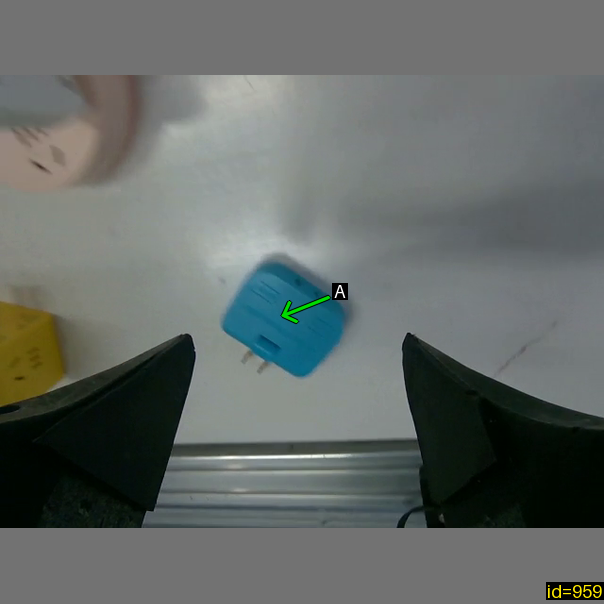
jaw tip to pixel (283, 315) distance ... 0.06 m
